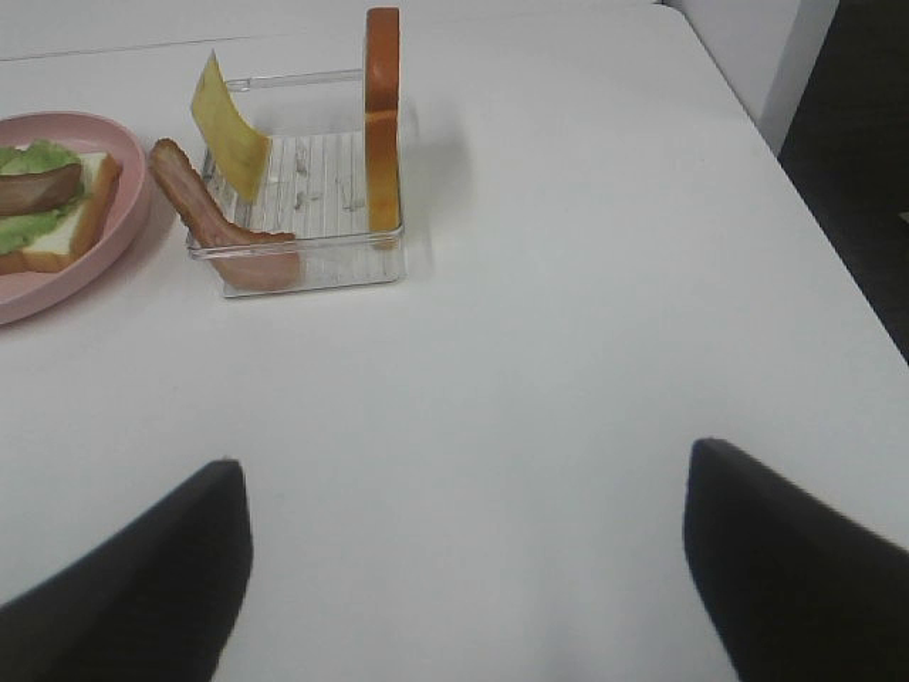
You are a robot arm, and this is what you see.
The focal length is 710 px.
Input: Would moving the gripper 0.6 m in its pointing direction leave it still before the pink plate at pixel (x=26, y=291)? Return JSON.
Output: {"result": false}
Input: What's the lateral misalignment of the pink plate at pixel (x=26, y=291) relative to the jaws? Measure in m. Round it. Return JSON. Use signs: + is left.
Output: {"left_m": 0.26}
